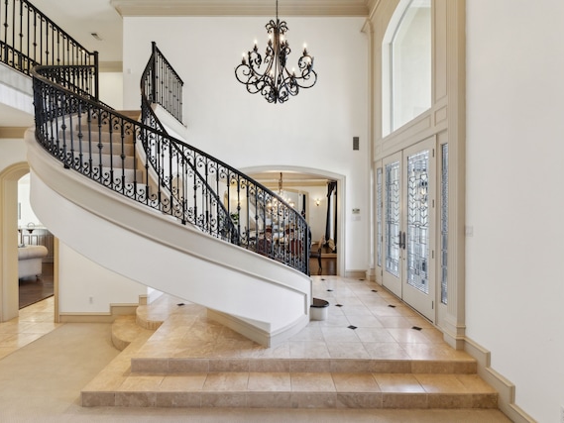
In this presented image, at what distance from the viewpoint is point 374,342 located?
12.1ft

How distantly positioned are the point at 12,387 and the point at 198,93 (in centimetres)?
577

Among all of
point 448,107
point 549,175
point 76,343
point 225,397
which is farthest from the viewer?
point 76,343

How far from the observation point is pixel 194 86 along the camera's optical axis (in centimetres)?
677

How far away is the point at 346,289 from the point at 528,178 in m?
3.84

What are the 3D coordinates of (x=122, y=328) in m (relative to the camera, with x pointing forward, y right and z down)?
(4.80, -2.49, 1.82)

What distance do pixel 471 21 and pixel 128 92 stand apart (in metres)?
6.35

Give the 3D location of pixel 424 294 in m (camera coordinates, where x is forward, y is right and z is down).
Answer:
(4.47, 2.01, 1.18)

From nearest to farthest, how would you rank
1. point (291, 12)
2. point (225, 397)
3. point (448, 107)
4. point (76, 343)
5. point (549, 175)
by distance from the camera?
point (549, 175), point (225, 397), point (448, 107), point (76, 343), point (291, 12)

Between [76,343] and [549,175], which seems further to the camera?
[76,343]

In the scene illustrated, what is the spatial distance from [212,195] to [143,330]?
8.67 feet

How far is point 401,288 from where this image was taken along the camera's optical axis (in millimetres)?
5253

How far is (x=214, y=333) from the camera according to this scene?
3936 mm

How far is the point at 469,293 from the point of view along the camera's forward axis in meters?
3.39

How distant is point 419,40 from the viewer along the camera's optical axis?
497 cm

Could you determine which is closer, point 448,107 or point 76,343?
point 448,107

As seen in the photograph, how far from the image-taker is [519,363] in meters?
2.70

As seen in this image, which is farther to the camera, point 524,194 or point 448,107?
point 448,107

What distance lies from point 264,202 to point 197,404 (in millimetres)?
2145

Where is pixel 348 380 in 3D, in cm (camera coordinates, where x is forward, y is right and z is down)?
(315, 66, 170)

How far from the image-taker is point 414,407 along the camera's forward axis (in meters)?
2.98

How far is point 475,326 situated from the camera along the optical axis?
3.32 meters

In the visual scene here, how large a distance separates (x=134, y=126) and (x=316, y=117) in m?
4.45
